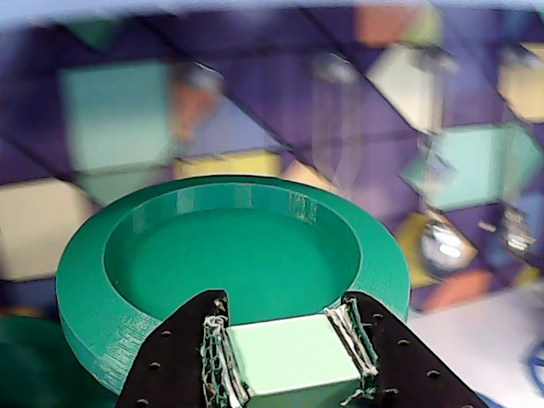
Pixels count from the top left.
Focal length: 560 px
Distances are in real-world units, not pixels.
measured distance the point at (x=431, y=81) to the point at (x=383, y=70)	3.8 centimetres
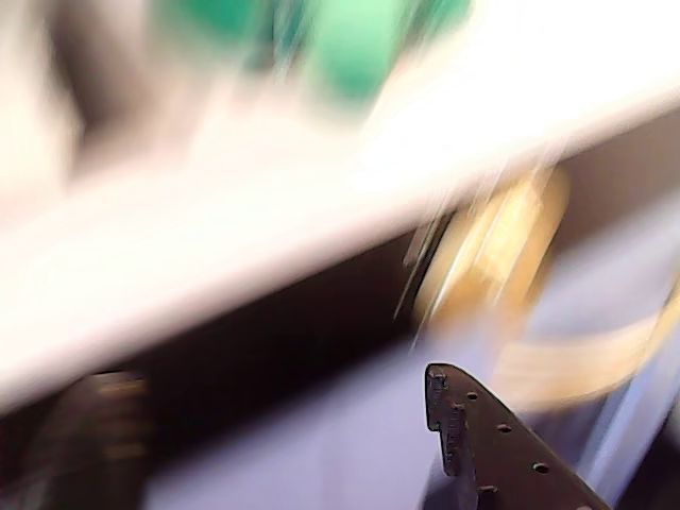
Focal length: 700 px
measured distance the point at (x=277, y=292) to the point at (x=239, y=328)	1.7 centimetres
